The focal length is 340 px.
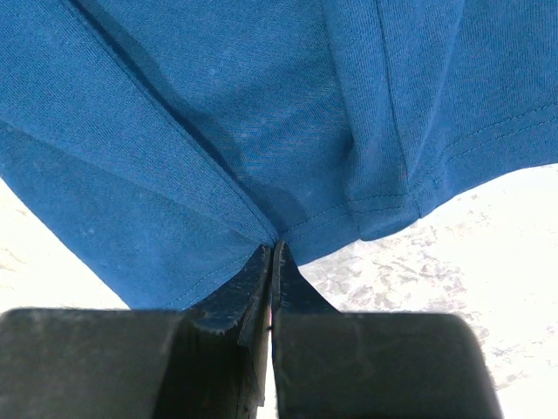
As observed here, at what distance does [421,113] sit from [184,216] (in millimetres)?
107

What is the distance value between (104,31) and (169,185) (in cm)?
5.8

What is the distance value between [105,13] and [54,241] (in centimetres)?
11.2

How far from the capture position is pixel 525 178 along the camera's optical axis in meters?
0.162

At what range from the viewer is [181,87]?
0.416 feet

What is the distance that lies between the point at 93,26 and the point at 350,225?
5.09 inches

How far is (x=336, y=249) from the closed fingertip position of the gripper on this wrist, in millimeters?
38

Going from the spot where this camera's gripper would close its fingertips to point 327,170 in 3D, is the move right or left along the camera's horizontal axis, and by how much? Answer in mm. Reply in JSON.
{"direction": "right", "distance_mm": 23}

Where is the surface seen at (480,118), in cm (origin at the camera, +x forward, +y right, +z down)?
(13.6, 7.8, -3.6)

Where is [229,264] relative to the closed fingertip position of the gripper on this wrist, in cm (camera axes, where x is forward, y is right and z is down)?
(1.9, -2.2, 0.9)

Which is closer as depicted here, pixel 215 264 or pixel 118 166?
pixel 118 166

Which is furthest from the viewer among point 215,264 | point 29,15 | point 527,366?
point 527,366

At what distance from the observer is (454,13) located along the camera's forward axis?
4.20 inches

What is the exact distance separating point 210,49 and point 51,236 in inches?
4.82

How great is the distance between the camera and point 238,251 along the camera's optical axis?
6.40 inches

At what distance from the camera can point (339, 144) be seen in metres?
0.140

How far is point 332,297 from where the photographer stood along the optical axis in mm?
197

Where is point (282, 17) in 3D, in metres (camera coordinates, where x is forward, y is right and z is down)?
(0.117, -0.001, -0.065)

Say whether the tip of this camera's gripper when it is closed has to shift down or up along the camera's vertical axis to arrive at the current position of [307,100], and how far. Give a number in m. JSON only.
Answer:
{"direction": "up", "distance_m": 0.059}

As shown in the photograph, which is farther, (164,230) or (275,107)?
(164,230)

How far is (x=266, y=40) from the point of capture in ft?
0.395

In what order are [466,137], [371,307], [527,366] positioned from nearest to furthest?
[466,137] < [371,307] < [527,366]

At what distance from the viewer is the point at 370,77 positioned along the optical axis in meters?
0.108

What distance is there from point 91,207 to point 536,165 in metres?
0.195

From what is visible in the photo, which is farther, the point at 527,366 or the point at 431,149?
the point at 527,366

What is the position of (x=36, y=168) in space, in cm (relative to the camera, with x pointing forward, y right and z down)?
(14.3, -10.5, -1.6)

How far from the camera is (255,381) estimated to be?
70 mm
